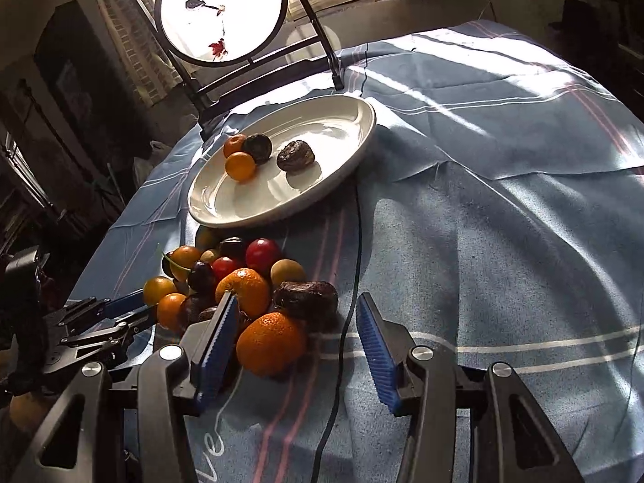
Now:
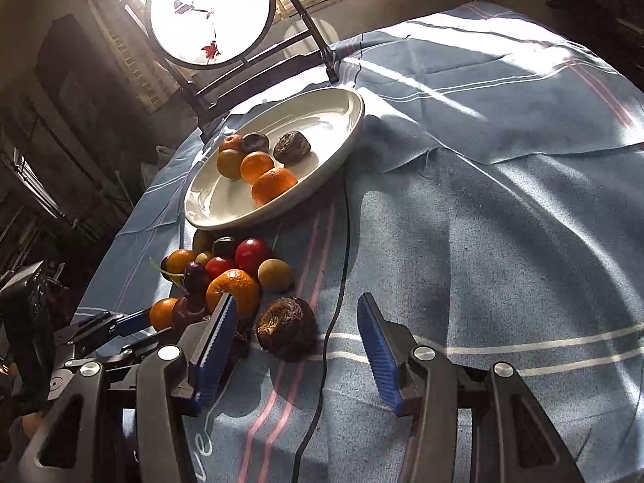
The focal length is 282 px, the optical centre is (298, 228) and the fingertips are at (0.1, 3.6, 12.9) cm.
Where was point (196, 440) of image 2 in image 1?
[205, 440]
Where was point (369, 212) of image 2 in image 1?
[383, 218]
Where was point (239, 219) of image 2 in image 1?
[249, 218]
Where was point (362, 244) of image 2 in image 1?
[376, 249]
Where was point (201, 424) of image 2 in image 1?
[211, 424]
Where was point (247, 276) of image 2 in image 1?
[257, 276]
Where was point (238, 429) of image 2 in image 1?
[253, 428]
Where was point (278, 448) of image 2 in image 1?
[296, 445]
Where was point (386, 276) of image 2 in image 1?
[402, 280]
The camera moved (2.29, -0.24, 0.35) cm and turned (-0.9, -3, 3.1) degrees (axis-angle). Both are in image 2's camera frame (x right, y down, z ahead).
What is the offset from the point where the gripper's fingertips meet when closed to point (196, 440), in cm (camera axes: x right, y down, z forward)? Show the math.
Same point in image 1: (205, 440)
Lens distortion: too large to triangulate
Estimated depth ≈ 14.1 cm
Right of the camera ≈ -6.9 cm
Down from the camera ≈ 14.4 cm
From the fingertips = (right, down, depth) − fingertips = (-6.9, 14.4, 14.1) − (0.1, 3.6, 12.9) = (-7.0, 10.8, 1.2) cm
If I closed now, would that point be between the fingertips? no
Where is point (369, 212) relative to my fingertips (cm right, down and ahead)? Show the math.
Same point in image 1: (383, 218)
Lens distortion: small
With the camera's turn undone = (383, 218) rotated by (0.9, 3, -3.1) degrees = (399, 208)
Parallax in x = 399 − 369 = 30 px
Pixels from centre = 399 − 298 = 101 px
Depth = (focal length × move right − pixels from centre × move ahead) ÷ parallax = (282 × 2.29 − 101 × 0.35) ÷ 30 = (645.78 − 35.35) ÷ 30 = 610.43 ÷ 30 = 20.3 cm
Right of the camera ≈ 5.3 cm
Down from the camera ≈ -1.2 cm
From the fingertips = (right, down, depth) − fingertips = (5.3, -1.2, 20.3) − (0.1, 3.6, 12.9) = (5.2, -4.8, 7.4) cm
If I closed now, would that point be between the fingertips? no
